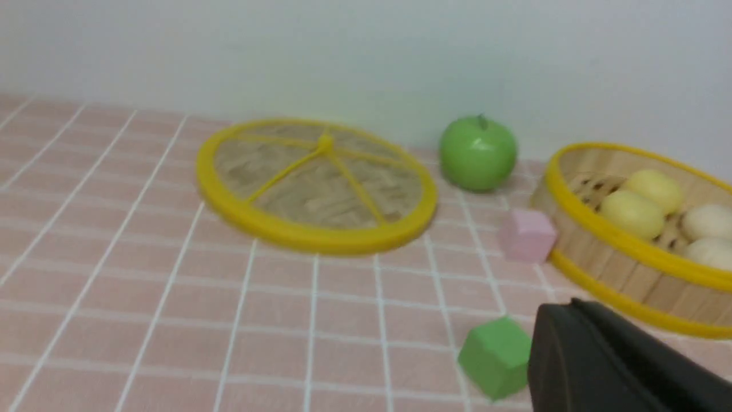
Seen from the camera, the spot at pixel (552, 309) lies at a depth of 0.110 metres.
The camera's distance to the spot at pixel (426, 173) is greater than its distance to the spot at pixel (649, 351) by 0.400 metres.
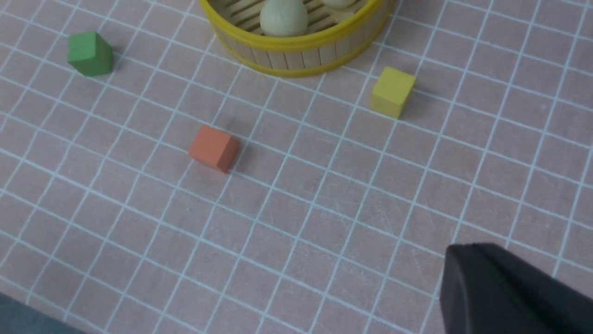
Seen from the camera, the spot at pixel (438, 202) lies at a depth of 0.429 metres.
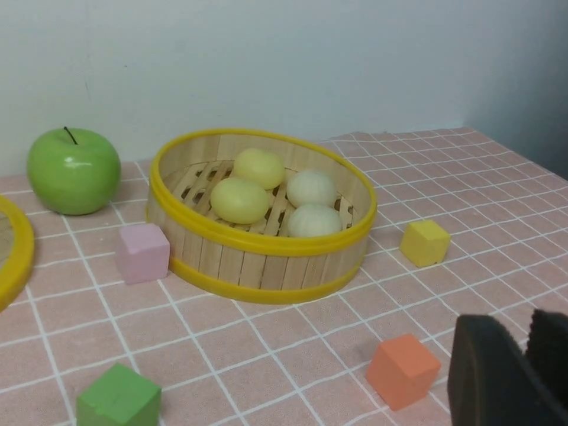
Seen from the camera, the spot at pixel (332, 71) lies at a depth of 0.696 metres.
